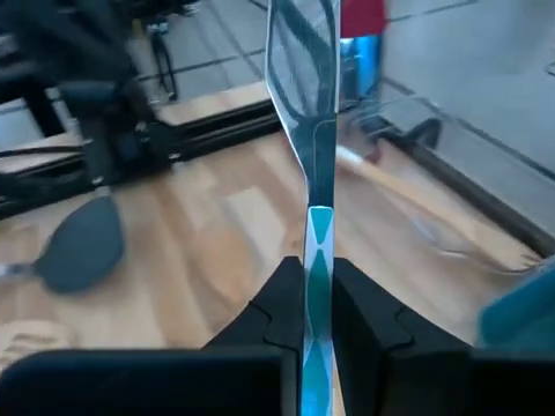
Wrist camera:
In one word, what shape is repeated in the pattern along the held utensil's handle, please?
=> Diamonds
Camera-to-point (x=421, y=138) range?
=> 0.558 m
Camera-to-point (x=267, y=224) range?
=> 0.471 m
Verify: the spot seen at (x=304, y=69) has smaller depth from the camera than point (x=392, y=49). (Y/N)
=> Y
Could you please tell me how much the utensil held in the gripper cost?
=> I'm afraid the photo can't show what it cost.
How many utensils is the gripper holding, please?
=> Just one.
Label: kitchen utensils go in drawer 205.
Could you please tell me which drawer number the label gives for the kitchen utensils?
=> Drawer 205.
